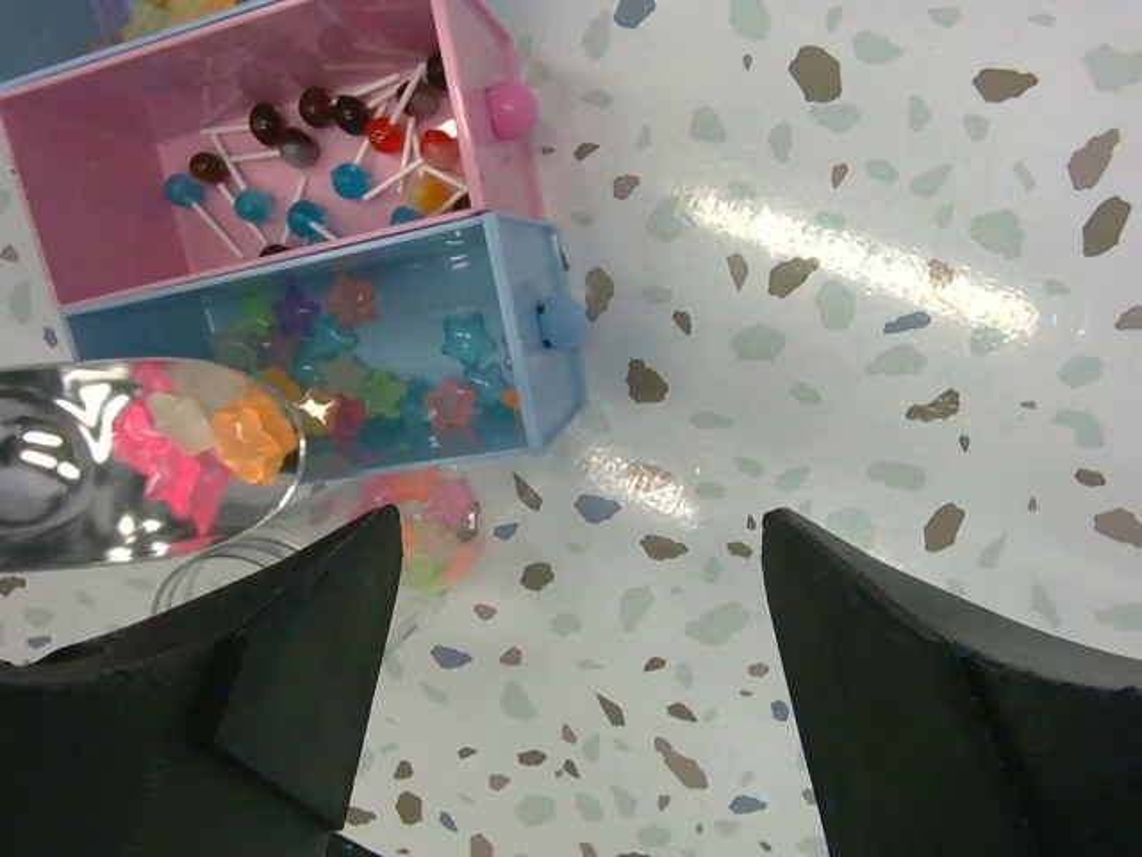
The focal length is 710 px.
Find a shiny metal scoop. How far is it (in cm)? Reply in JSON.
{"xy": [93, 495], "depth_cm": 20.2}
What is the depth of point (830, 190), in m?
0.257
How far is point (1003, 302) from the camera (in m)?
0.252
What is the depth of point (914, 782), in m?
0.080
